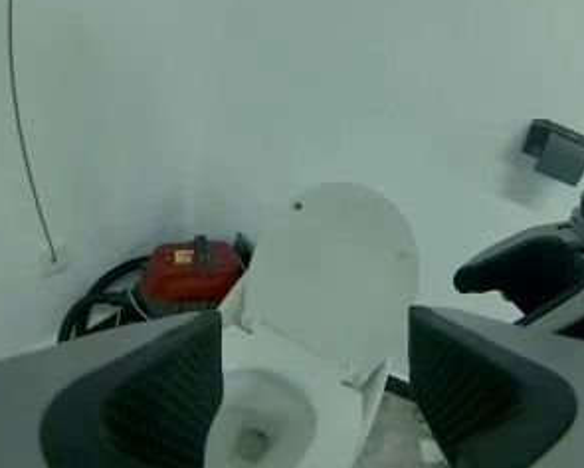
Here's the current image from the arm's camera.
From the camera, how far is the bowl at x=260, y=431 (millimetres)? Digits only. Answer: 751
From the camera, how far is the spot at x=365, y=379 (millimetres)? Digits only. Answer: 653
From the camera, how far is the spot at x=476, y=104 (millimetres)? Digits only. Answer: 688
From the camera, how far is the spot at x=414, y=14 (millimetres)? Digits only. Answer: 660
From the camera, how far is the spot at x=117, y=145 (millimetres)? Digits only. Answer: 780
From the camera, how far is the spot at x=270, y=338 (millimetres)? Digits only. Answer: 706
